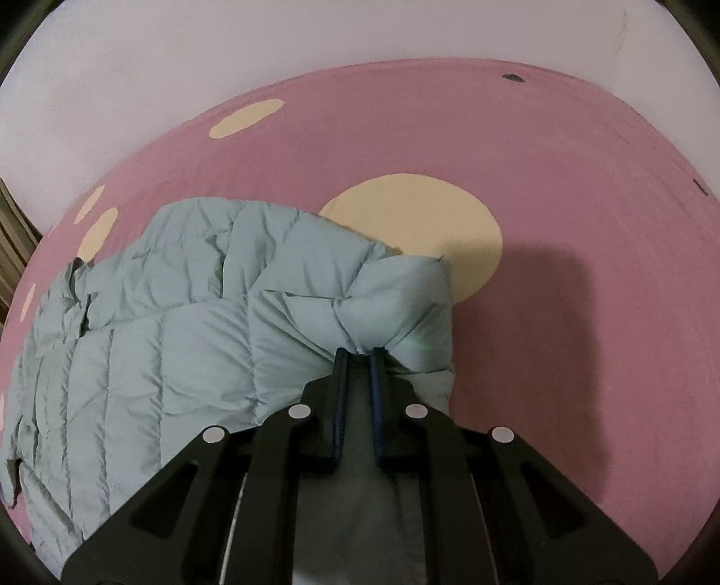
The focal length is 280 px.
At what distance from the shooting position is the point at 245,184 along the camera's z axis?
183 mm

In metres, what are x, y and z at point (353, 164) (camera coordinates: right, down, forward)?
(-0.005, -0.088, 0.173)

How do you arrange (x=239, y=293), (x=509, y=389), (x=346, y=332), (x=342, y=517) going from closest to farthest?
(x=342, y=517)
(x=509, y=389)
(x=346, y=332)
(x=239, y=293)

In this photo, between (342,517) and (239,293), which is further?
(239,293)

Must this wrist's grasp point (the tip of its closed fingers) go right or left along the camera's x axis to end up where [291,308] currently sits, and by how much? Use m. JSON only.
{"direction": "left", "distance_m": 0.033}

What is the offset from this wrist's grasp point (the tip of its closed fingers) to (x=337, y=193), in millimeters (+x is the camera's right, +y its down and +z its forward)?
(-15, -97, 29)

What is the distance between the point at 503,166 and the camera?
0.505ft

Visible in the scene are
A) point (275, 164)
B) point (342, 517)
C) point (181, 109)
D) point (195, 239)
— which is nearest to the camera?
point (342, 517)

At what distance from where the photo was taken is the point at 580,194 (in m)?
0.14

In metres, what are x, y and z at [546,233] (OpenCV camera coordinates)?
(0.100, -0.033, 0.124)

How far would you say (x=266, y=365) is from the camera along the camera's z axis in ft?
0.37

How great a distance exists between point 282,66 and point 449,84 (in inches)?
11.20

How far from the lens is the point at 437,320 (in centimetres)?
10.1

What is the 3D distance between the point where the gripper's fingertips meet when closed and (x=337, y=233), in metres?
0.07

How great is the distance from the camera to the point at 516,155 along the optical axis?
0.524ft

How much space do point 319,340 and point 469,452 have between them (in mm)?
75

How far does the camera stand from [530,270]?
0.12 meters

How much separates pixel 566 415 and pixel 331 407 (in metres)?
0.09

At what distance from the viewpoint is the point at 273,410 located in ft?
0.33

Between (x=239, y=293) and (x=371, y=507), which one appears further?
(x=239, y=293)

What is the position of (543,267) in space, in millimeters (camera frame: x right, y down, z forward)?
(89, -13, 115)

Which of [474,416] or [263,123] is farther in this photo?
[263,123]

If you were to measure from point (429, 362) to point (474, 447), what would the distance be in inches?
1.46

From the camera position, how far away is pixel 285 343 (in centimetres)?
11.7

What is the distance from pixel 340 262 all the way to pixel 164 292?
4.48 inches

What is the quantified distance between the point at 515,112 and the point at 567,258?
0.18 metres

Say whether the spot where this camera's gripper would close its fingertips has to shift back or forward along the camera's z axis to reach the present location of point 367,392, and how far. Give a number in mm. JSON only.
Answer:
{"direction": "back", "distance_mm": 28}
